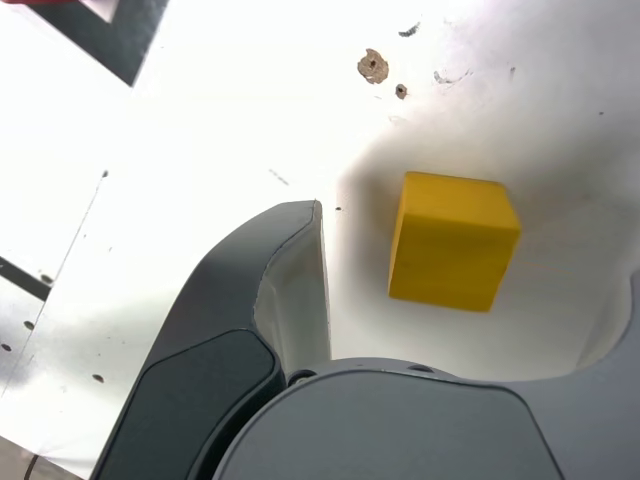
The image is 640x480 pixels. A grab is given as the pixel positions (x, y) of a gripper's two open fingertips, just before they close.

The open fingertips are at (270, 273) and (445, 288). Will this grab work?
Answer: No

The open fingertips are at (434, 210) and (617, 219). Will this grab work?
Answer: No

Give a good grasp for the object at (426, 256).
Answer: [[361, 235], [522, 248]]

